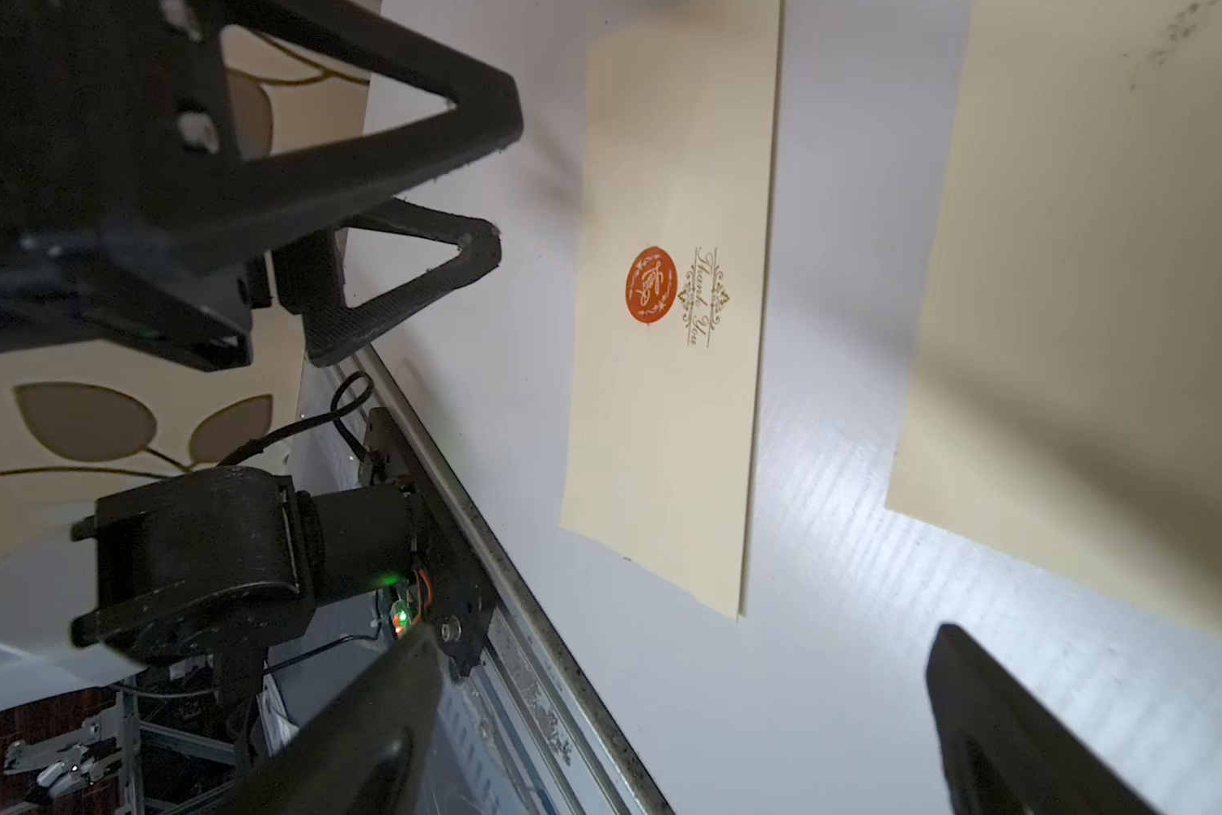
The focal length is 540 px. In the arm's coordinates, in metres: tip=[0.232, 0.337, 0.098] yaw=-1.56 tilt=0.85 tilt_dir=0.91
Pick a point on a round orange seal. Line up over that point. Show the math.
Round orange seal: at (650, 282)
Spot straight below the gripper: (882, 540)
Offset right in the picture: about -0.097 m
Offset up in the picture: about 0.081 m
Picture right, in the arm's axes = (cos(yaw), sin(yaw)) = (cos(-1.56), sin(-1.56)) = (0.011, -1.000)
Picture up, in the arm's axes = (-sin(yaw), cos(yaw)) = (1.000, 0.011)
Move = offset right * picture right + offset up * picture up = -0.097 * (0.011, -1.000) + 0.081 * (1.000, 0.011) = (0.080, 0.098) m
New position = tip + move = (0.232, 0.337) + (0.080, 0.098) = (0.312, 0.435) m
Distance to move = sqrt(0.080^2 + 0.098^2) = 0.127 m
Lined up to begin with (within 0.02 m)? 0.127 >= 0.02, so no
